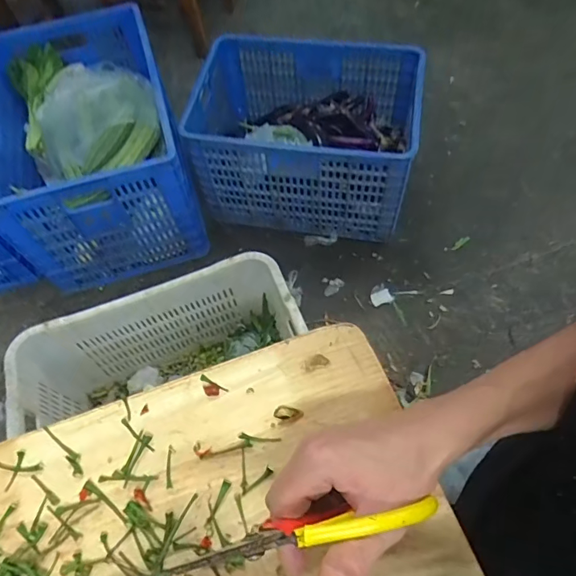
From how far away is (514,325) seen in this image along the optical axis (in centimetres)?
123.3

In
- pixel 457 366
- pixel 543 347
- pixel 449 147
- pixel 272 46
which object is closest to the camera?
pixel 543 347

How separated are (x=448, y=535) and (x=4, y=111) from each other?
150.1cm

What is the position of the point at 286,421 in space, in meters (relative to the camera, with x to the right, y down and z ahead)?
(-0.002, 0.117, 0.402)

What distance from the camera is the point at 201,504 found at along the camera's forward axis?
1.230ft

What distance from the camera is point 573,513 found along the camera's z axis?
1.107 feet

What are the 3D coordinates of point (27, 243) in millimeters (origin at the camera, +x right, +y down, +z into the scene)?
(-654, -111, 1150)

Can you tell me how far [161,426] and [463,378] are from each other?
93.6 cm

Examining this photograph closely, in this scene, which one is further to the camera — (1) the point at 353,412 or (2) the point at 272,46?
(2) the point at 272,46

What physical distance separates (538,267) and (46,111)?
148.2cm

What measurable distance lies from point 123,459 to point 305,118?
1.265 m

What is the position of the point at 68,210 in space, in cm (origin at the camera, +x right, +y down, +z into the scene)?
(-52.8, -18.6, 110.2)

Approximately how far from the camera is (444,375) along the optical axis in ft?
3.793

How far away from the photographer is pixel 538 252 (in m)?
1.338

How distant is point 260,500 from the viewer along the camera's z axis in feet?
1.231

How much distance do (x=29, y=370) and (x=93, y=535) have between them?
71.3cm

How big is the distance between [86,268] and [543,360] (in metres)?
1.232

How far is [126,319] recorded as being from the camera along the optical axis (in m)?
1.054

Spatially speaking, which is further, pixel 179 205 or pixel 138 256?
pixel 138 256

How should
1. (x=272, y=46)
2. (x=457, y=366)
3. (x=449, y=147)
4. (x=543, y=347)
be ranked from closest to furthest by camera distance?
(x=543, y=347), (x=457, y=366), (x=272, y=46), (x=449, y=147)

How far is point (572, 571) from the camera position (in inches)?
12.71

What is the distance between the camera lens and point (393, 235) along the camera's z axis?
1362 mm

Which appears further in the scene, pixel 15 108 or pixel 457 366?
pixel 15 108
